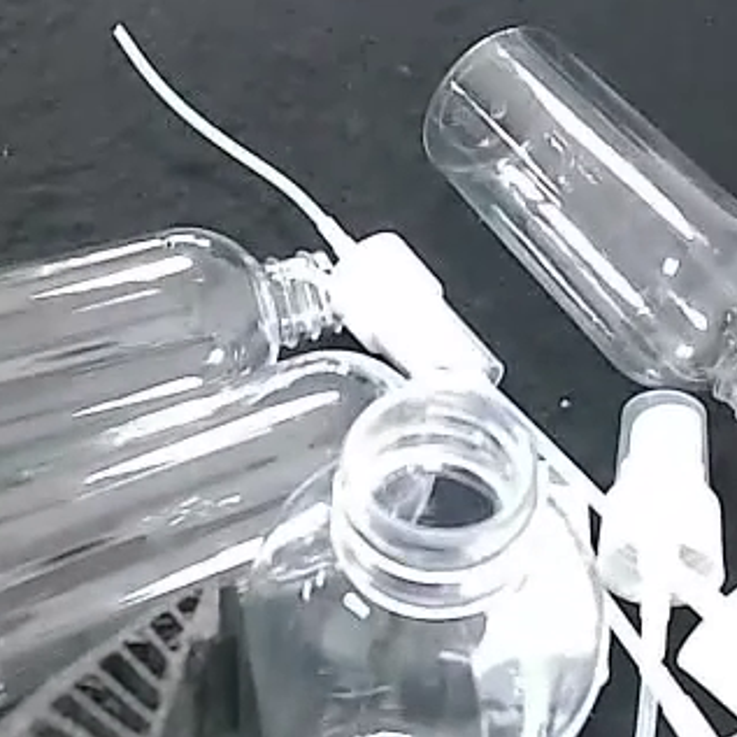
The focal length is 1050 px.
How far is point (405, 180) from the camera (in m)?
0.26
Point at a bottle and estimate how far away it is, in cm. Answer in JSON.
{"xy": [661, 268], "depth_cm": 22.1}
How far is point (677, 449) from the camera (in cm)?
20.4
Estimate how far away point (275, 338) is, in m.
0.22
